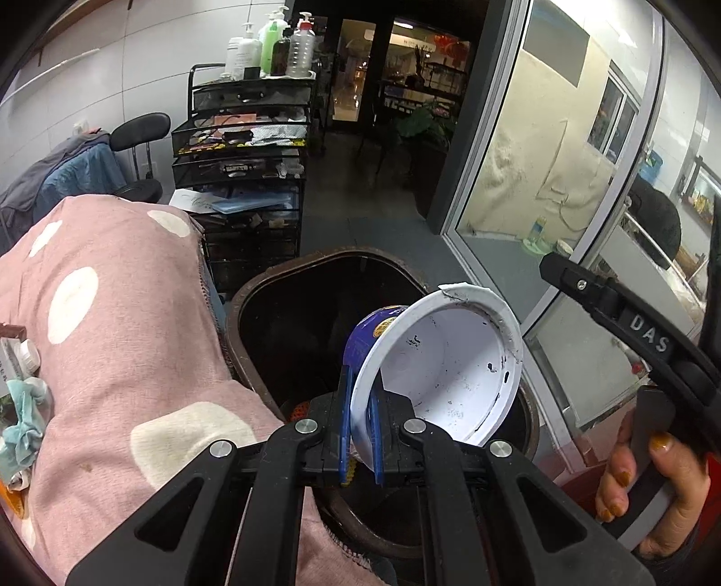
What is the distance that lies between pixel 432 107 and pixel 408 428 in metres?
2.436

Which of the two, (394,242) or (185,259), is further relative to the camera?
(394,242)

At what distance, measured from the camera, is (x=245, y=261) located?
901 mm

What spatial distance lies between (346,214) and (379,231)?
0.870 ft

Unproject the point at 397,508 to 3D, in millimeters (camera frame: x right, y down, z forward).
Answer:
(56, 325, 347)

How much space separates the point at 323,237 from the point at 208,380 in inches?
54.10

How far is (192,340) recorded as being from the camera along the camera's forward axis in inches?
7.39

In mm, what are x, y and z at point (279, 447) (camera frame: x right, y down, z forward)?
(-23, 40, 67)

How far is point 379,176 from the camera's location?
7.740 ft

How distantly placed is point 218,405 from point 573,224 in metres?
2.590

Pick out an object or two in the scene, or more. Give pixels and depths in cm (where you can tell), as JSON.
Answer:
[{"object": "black wire cart", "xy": [243, 149]}, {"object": "brown trash bin", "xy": [253, 288], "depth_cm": 24.9}, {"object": "pink spotted cloth", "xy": [117, 342]}, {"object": "glass sliding door", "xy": [540, 189]}, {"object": "empty purple-and-white paper cup", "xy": [442, 365], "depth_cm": 15.3}]

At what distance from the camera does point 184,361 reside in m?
0.163

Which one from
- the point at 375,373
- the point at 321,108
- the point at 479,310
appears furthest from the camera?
the point at 321,108

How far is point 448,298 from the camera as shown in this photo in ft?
0.353

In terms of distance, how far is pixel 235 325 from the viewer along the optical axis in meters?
0.218

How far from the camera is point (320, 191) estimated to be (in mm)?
1925

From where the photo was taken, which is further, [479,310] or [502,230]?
[502,230]

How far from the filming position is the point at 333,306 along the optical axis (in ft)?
1.166
